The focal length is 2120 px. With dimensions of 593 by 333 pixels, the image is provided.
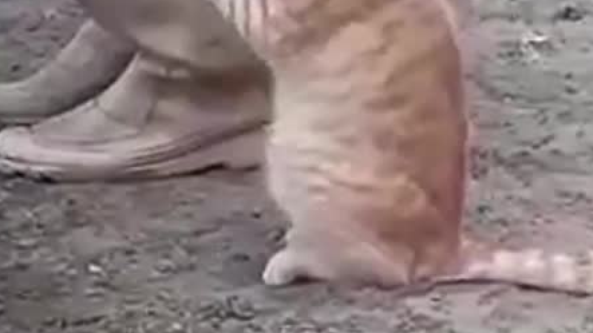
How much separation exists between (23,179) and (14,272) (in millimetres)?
261

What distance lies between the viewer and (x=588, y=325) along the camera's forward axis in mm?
1875

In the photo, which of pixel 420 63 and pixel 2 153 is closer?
pixel 420 63

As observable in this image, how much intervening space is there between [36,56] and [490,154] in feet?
2.25

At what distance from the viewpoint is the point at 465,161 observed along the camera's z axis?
6.41ft

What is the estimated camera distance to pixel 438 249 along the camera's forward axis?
76.6 inches

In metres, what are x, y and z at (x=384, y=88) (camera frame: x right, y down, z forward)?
(0.08, -0.07, 1.90)

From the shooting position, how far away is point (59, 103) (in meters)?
2.40

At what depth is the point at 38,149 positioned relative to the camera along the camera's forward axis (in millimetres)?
2287

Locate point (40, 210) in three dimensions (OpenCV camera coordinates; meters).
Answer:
(-0.27, 0.05, 2.19)

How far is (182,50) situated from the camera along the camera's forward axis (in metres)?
2.25

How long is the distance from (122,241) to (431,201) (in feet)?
1.17

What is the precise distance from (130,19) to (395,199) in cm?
48

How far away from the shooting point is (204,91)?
230cm

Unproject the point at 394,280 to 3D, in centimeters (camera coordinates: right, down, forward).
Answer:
(9, 10, 194)

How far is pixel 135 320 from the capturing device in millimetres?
1916

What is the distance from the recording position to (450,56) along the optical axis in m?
1.92

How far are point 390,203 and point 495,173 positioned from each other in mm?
392

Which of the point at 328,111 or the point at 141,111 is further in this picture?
the point at 141,111

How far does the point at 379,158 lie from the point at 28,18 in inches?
43.1

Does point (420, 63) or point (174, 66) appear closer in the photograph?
point (420, 63)
